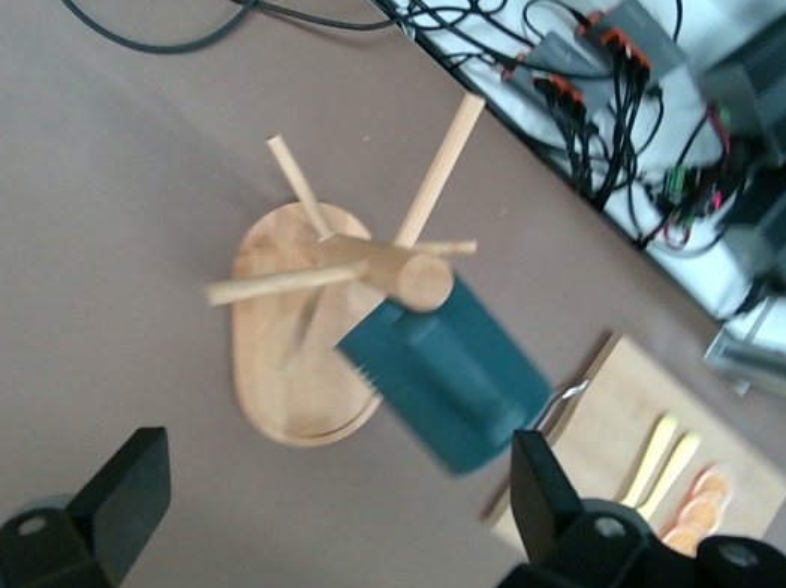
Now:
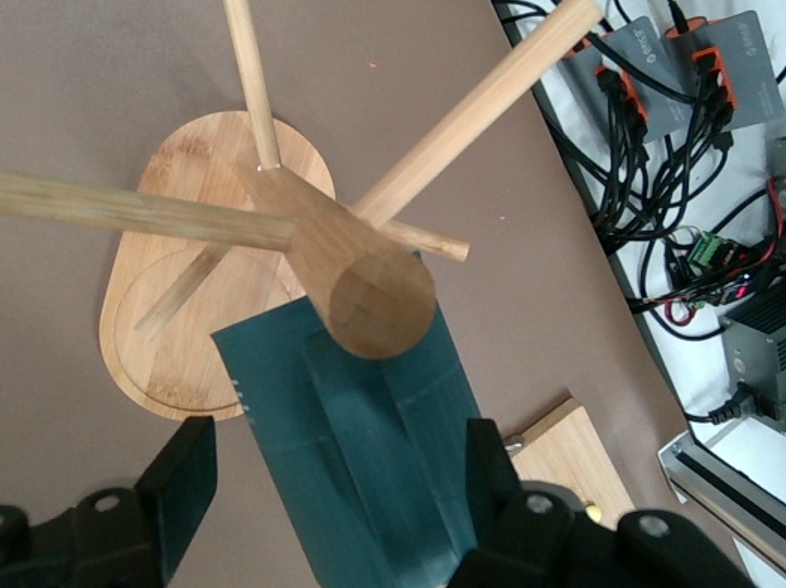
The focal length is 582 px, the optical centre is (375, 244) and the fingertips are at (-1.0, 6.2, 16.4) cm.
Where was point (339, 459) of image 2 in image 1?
[436, 384]
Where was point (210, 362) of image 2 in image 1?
[324, 394]
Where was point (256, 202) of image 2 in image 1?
[329, 261]
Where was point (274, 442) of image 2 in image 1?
[398, 390]
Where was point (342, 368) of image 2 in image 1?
[419, 329]
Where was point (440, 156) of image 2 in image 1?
[437, 184]
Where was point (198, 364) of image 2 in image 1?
[315, 398]
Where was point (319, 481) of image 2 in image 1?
[428, 403]
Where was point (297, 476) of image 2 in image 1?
[417, 406]
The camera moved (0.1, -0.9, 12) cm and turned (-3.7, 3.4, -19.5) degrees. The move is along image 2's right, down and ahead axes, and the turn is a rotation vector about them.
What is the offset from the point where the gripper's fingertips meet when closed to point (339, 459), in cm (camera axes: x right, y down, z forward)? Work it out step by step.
Match in image 1: (436, 384)
Lens distortion: small
With the camera's turn undone = (436, 384) rotated by (3.7, -3.4, 19.5) degrees = (358, 352)
Disparity in y = 352 - 459 = -107 px
Pixels from centre = 352 - 244 = 108 px
Depth = (focal length · move down - pixels from centre · move ahead) / disparity = (582 · (-0.9) - 108 · 12) / (-107) = (-523.8 - 1296) / (-107) = -1819.8 / (-107) = 17.0 cm
Right of the camera = (x - centre x) · depth / focal length = (339 - 375) · 17.0 / 582 = -1.1 cm
Down from the camera = (y - centre y) · depth / focal length = (459 - 244) · 17.0 / 582 = 6.3 cm
Offset = (right, down, depth) - fingertips = (-1.1, 6.3, 17.0) - (-1.0, 6.2, 16.4) = (-0.1, 0.1, 0.6) cm
If I closed now, would that point be between the fingertips? maybe
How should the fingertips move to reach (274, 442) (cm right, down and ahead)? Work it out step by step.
Match in image 1: (398, 390)
Lens distortion: small
With the camera's turn undone = (398, 390) rotated by (3.7, -3.4, 19.5) degrees = (321, 345)
Disparity in y = 345 - 442 = -97 px
Pixels from centre = 345 - 244 = 101 px
Depth = (focal length · move down - pixels from centre · move ahead) / disparity = (582 · (-0.9) - 101 · 12) / (-97) = (-523.8 - 1212) / (-97) = -1735.8 / (-97) = 17.9 cm
Right of the camera = (x - centre x) · depth / focal length = (274 - 375) · 17.9 / 582 = -3.1 cm
Down from the camera = (y - centre y) · depth / focal length = (442 - 244) · 17.9 / 582 = 6.1 cm
Offset = (right, down, depth) - fingertips = (-3.1, 6.1, 17.9) - (-1.0, 6.2, 16.4) = (-2.1, -0.1, 1.5) cm
If I closed now, would that point be between the fingertips? maybe
